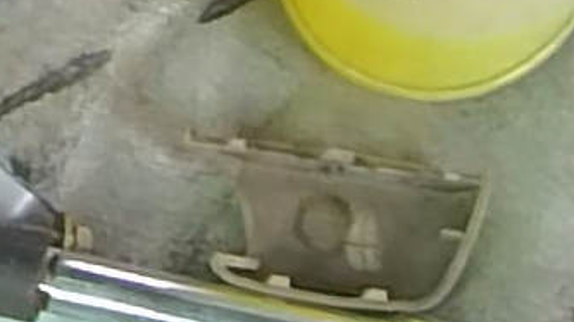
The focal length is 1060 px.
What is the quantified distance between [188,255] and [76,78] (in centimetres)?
5.6

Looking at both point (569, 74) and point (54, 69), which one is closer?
point (54, 69)

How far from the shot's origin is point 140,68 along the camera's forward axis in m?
0.29

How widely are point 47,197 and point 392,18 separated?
10.1 centimetres

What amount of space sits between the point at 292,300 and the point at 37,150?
0.08 metres

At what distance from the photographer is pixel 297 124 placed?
0.937ft

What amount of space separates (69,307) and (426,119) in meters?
0.11

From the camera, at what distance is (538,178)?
0.30 m

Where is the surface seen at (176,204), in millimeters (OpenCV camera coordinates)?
(-29, 11, 279)

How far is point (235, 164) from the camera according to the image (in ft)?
0.90

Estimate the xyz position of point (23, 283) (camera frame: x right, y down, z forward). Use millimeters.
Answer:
(-61, 28, 242)

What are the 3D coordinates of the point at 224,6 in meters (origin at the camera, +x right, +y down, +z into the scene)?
(-0.017, -0.043, 0.295)

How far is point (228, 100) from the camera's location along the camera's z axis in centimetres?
28.9

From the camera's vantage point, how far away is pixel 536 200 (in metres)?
0.29

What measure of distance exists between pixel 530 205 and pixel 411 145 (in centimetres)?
3.6

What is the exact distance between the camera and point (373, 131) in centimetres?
28.7

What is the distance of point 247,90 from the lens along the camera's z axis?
290mm

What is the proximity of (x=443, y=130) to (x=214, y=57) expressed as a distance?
65mm

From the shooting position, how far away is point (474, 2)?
222 mm

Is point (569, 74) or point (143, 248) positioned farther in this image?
point (569, 74)
